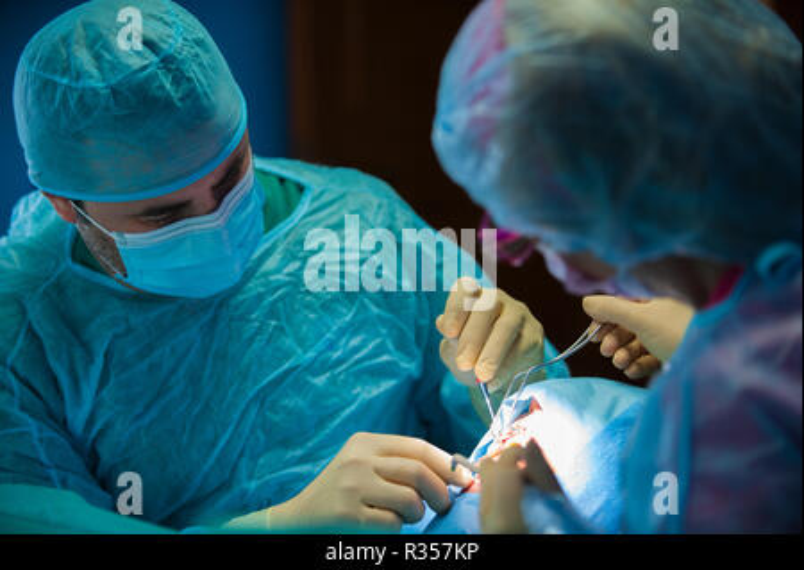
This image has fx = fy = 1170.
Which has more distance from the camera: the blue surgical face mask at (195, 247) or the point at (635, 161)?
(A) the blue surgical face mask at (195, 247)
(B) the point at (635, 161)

(A) the blue surgical face mask at (195, 247)

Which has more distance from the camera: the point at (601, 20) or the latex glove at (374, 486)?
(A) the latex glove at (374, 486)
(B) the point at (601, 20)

(A) the latex glove at (374, 486)

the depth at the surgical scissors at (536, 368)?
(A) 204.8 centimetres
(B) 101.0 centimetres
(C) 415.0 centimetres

(B) 101.0 centimetres

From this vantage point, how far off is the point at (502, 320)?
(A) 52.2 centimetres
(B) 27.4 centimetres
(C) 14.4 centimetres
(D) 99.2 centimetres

(D) 99.2 centimetres

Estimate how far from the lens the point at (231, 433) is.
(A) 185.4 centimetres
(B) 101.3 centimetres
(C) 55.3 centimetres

(B) 101.3 centimetres

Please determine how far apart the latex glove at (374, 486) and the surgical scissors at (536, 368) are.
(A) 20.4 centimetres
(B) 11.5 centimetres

(A) 20.4 centimetres

